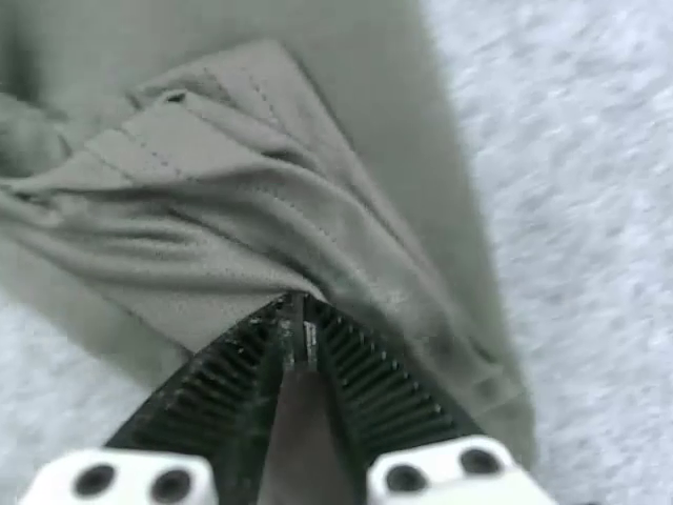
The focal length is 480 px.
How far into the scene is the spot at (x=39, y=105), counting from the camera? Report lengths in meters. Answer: around 0.112 metres
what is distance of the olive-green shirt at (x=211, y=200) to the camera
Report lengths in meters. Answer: around 0.121 metres
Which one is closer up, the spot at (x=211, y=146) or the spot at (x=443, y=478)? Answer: the spot at (x=443, y=478)
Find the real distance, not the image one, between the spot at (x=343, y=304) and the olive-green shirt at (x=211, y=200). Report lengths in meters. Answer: around 0.046 metres
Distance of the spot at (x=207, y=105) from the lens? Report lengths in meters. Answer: around 0.115 metres
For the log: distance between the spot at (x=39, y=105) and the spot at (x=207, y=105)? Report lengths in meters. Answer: around 0.039 metres
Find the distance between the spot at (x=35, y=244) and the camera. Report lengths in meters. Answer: around 0.121 metres
